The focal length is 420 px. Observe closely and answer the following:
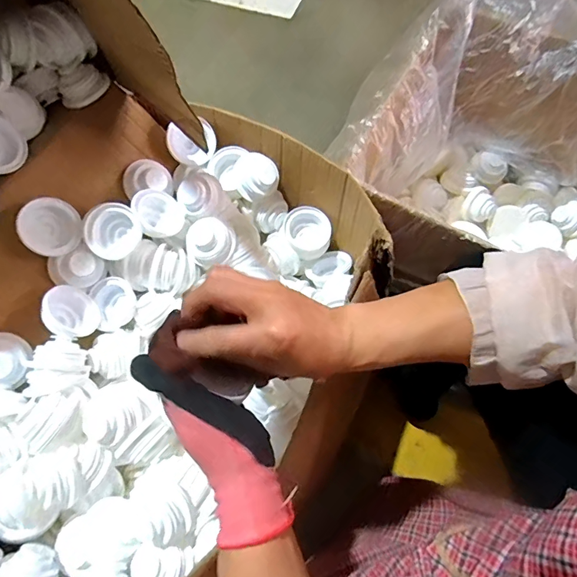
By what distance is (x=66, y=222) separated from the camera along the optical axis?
1.834 ft

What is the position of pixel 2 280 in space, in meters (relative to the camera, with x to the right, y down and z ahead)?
(-0.380, -0.011, 0.565)

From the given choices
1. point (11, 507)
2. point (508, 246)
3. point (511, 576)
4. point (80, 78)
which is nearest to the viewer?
point (511, 576)

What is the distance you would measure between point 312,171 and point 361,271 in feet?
0.623

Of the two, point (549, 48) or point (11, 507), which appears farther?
point (549, 48)

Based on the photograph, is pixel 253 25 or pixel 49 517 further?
pixel 253 25

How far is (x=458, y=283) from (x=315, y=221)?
35.1 cm

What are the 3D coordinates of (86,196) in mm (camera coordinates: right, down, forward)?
(-285, -130, 600)

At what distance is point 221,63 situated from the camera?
1.280 meters

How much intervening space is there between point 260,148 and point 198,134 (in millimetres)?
127

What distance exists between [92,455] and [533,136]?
0.869 meters

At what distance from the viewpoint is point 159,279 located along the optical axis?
1.973 feet

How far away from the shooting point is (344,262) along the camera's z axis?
67.4cm

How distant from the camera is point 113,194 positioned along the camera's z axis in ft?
2.011

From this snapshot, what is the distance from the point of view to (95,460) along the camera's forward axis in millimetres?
491

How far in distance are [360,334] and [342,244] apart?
0.353 m

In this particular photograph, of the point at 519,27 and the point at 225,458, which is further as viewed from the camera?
the point at 519,27

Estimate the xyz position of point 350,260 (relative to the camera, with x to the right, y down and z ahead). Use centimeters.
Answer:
(9.7, -4.4, 66.9)

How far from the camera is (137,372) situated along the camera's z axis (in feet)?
0.967

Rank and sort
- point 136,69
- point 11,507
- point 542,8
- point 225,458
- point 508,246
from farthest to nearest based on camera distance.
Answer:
point 508,246
point 542,8
point 136,69
point 11,507
point 225,458

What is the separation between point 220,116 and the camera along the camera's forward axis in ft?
2.082

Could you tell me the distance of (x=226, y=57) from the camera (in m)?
1.267

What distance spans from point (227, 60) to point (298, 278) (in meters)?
0.898
